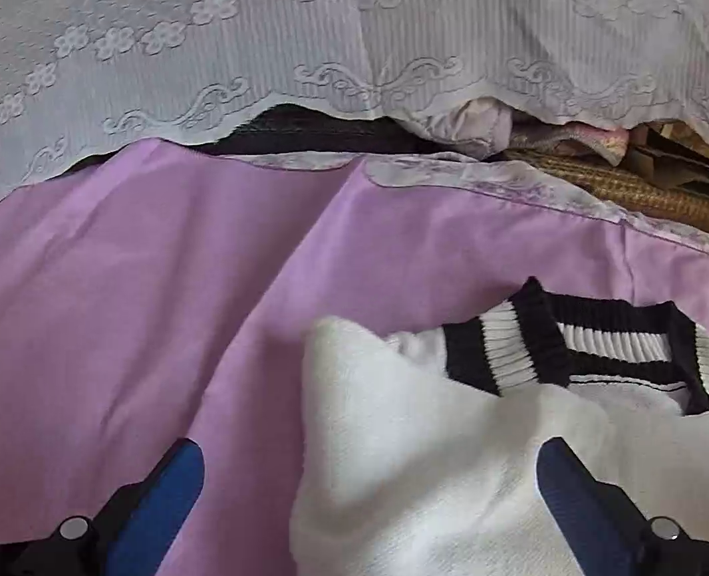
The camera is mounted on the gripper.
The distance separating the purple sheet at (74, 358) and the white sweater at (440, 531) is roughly 22 centimeters.
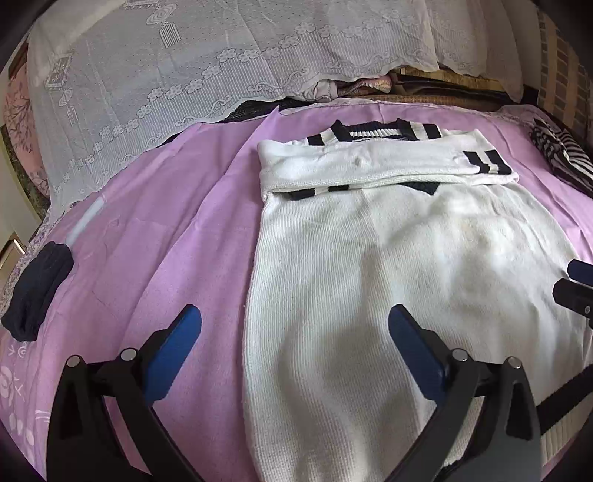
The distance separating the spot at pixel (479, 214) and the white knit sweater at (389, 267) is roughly 12 centimeters.
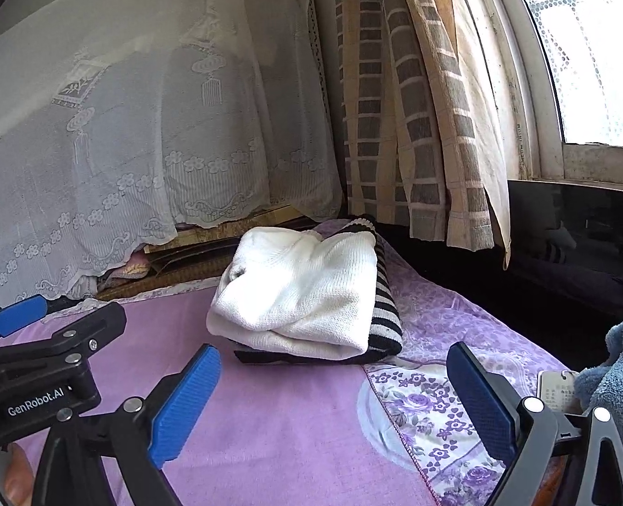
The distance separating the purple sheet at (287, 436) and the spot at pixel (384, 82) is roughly 56 centimeters.
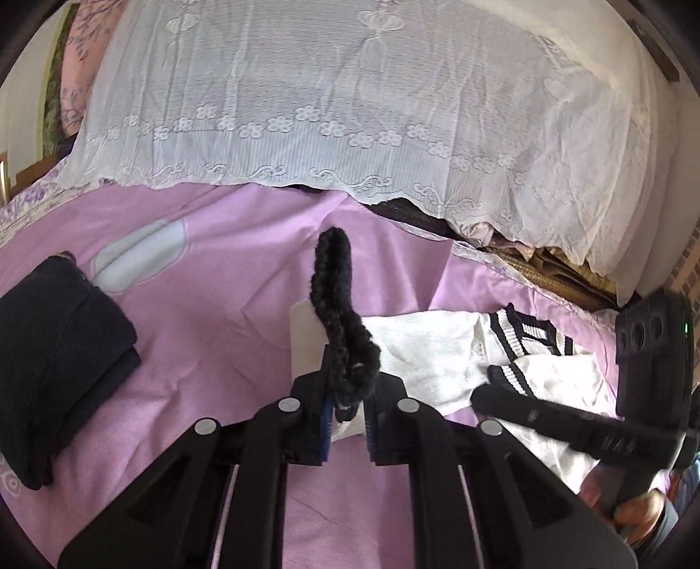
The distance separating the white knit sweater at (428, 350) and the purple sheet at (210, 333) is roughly 23 centimeters.
